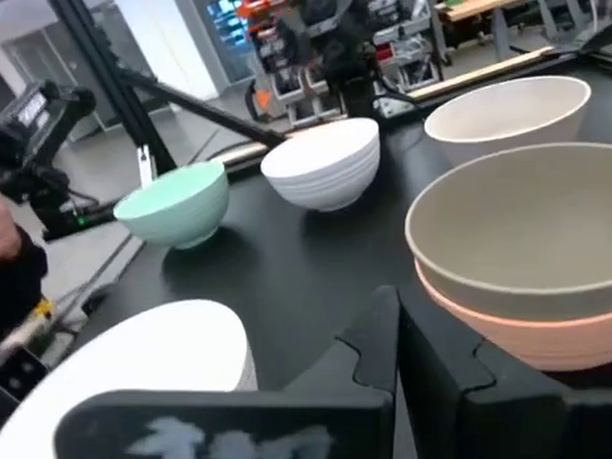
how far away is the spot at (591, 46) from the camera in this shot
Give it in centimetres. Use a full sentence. The estimated depth of the spot at (591, 46) from the camera is 61.7 centimetres.
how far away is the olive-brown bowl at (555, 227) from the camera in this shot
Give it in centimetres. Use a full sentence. The estimated depth of the olive-brown bowl at (555, 227) from the camera is 27.6 centimetres.
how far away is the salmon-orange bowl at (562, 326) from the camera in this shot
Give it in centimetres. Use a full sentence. The estimated depth of the salmon-orange bowl at (562, 326) from the camera is 17.7 centimetres.
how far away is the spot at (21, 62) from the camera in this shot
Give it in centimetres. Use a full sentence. The estimated depth of the spot at (21, 62) from the camera is 492.9 centimetres.
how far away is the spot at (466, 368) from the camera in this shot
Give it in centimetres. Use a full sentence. The estimated depth of the spot at (466, 368) from the camera is 6.2 centimetres.
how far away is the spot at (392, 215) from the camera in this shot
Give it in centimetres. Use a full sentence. The estimated depth of the spot at (392, 215) from the camera is 46.3 centimetres.
